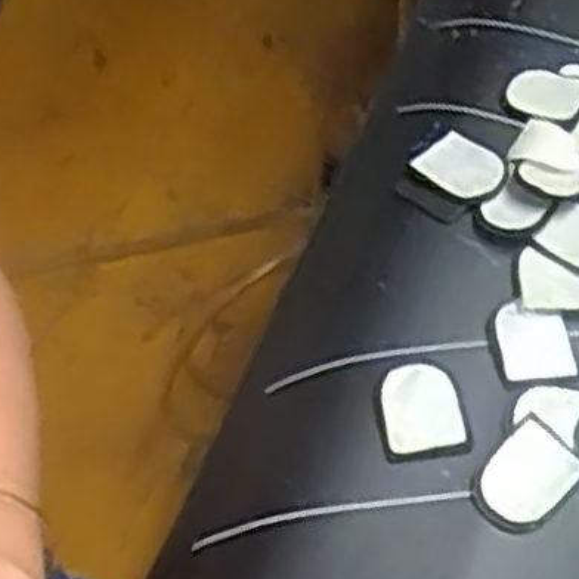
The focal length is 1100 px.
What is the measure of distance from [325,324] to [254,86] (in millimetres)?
1089

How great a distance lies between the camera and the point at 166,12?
156.3 centimetres

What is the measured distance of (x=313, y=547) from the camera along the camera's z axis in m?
0.331

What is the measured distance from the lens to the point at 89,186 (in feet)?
4.642

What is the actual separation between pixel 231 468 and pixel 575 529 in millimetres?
108

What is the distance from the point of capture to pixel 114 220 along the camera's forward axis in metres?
1.376

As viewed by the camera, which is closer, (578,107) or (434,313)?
(434,313)

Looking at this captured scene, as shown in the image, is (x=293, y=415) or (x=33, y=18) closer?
(x=293, y=415)

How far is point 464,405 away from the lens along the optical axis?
0.350 meters

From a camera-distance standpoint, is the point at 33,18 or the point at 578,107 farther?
the point at 33,18

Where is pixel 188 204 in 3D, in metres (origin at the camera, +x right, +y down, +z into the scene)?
(-0.118, -0.102, 1.351)

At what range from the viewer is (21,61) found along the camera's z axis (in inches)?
60.54

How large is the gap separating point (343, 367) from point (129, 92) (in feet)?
3.855

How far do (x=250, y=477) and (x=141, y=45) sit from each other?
49.54 inches

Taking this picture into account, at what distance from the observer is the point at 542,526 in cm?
32.5

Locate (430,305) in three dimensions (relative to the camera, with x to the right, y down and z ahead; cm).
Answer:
(4.8, 0.5, 37.5)

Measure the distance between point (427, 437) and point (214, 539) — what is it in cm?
7.2

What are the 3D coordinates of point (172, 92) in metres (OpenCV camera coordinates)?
(-0.148, -0.255, 1.461)

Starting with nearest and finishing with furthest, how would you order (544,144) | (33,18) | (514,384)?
1. (514,384)
2. (544,144)
3. (33,18)

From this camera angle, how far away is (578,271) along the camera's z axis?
1.231 ft

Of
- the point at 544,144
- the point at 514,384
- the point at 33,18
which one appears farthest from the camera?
the point at 33,18

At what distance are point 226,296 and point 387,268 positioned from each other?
34.07 inches

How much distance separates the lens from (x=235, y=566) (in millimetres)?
333
